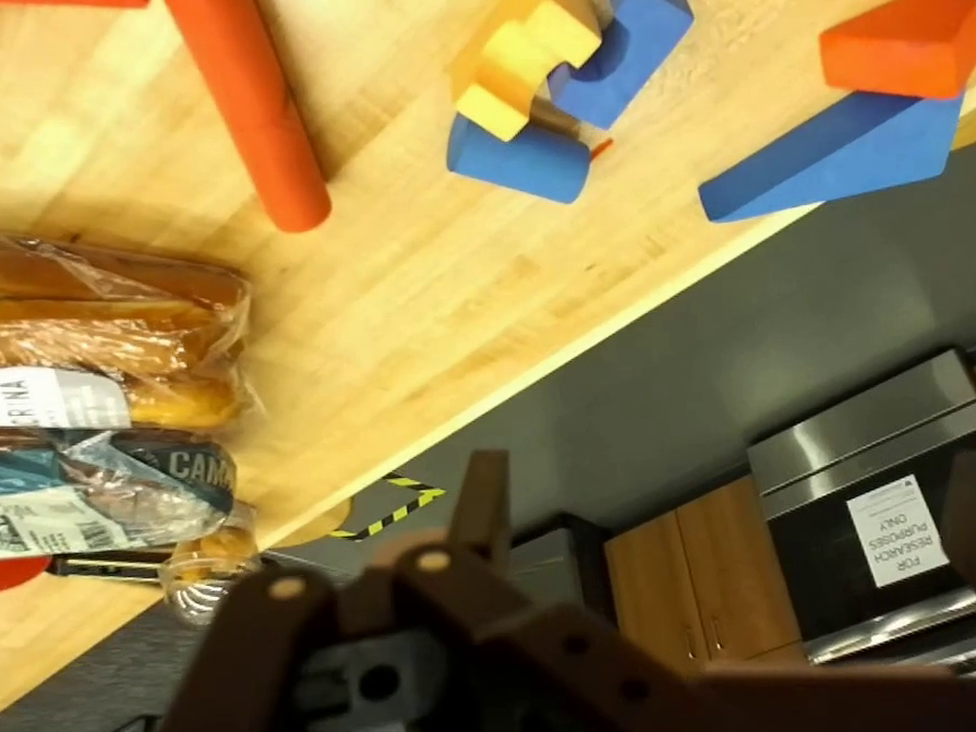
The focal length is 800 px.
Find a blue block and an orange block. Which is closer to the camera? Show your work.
Blue block: pixel (870, 145), depth ~ 47.2 cm
Orange block: pixel (904, 50), depth ~ 42.4 cm
Depths: 42.4 < 47.2
Closer: orange block
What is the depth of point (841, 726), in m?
0.086
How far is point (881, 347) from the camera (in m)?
2.412
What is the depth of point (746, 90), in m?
0.472
